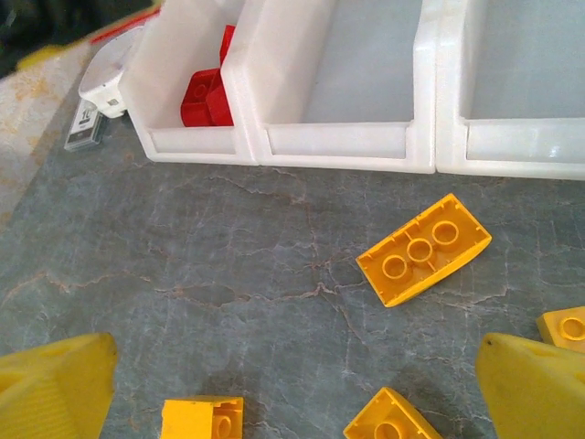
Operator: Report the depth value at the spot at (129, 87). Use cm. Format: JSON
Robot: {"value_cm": 28.6}
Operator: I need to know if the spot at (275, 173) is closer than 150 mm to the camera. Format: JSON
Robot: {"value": false}
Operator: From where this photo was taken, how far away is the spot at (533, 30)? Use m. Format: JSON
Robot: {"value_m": 0.222}
